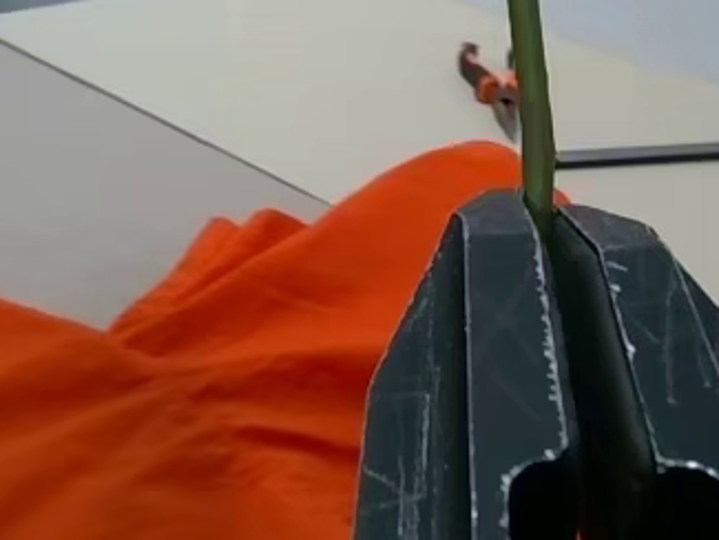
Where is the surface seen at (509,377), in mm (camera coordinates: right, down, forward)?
(11, 8, 64)

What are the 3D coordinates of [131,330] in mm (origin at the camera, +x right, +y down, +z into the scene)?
(-79, 20, 326)

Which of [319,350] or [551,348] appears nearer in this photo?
[551,348]

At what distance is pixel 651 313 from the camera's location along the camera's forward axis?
6.8cm

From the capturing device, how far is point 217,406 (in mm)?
295

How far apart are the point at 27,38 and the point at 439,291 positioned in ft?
2.189

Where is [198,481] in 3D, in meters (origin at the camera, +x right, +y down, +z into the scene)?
(-0.046, 0.061, 0.272)

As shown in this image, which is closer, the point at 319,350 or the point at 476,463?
the point at 476,463

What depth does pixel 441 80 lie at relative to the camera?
0.629m

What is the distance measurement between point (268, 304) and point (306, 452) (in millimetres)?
73

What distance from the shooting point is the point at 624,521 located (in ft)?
0.203

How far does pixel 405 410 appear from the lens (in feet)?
0.222

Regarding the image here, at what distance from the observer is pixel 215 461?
0.278 meters

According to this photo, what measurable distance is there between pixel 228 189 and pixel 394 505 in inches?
17.23

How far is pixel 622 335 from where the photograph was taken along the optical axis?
0.066 meters

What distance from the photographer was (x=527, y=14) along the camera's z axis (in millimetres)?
105

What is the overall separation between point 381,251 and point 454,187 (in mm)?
60

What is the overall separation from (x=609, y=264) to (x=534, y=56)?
3.7 cm

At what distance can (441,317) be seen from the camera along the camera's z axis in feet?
0.239
